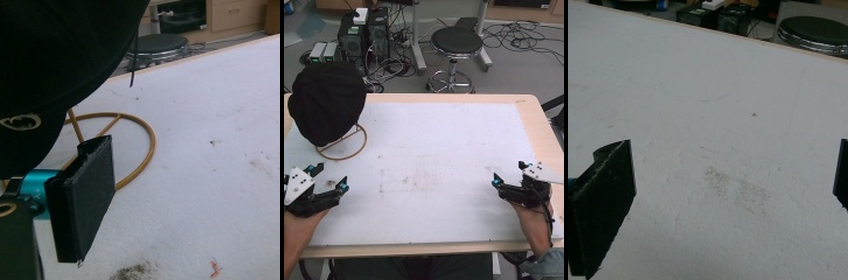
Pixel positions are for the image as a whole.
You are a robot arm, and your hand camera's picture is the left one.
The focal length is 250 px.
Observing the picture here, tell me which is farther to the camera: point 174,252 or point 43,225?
point 43,225

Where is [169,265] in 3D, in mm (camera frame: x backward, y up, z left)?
(-168, -84, -20)

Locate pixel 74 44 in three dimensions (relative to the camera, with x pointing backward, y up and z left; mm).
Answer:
(-134, 48, 33)

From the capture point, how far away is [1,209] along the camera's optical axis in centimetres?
6.9

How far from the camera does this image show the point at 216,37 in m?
2.843

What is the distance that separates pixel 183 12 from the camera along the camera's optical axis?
2575 mm

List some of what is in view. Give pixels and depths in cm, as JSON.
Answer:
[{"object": "cap", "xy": [15, 64], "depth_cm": 13.5}, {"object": "small gold emblem", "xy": [20, 122], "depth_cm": 16.7}]

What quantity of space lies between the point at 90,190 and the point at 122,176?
0.165m

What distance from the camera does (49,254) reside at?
0.632 feet

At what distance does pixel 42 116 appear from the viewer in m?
0.166

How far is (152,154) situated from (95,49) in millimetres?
144

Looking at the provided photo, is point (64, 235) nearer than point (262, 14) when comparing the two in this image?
Yes

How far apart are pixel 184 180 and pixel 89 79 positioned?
0.127m

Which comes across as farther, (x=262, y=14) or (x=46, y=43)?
(x=262, y=14)

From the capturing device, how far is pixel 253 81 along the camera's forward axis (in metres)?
0.375

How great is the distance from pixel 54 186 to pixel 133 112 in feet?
0.927

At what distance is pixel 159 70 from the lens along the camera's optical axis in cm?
46.6

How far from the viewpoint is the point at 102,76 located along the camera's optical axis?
164 millimetres
